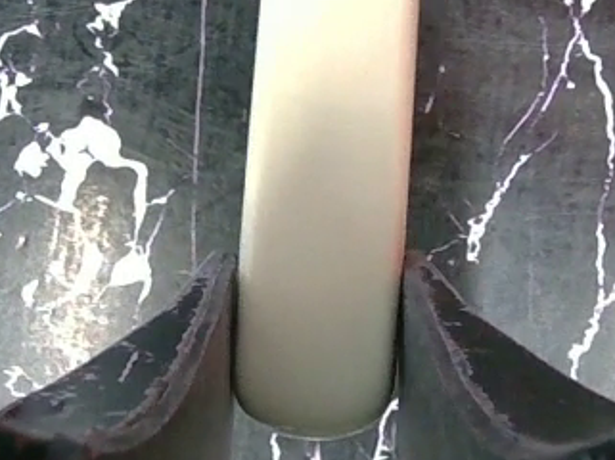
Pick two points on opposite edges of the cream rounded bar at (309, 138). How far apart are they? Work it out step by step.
Actual size ≈ 2.7 cm
Endpoints: (250, 134), (409, 147)
Size in pixels = √((409 − 250)² + (147 − 134)²) = 160 px
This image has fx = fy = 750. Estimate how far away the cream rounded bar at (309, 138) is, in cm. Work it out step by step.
Distance = focal length × actual size / size in pixels = 750 × 2.7 / 160 = 12.7 cm
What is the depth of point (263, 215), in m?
0.12
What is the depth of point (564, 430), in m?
0.07
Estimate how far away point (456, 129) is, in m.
0.17
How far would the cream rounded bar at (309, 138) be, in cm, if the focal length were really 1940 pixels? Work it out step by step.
Distance = focal length × actual size / size in pixels = 1940 × 2.7 / 160 = 32.7 cm
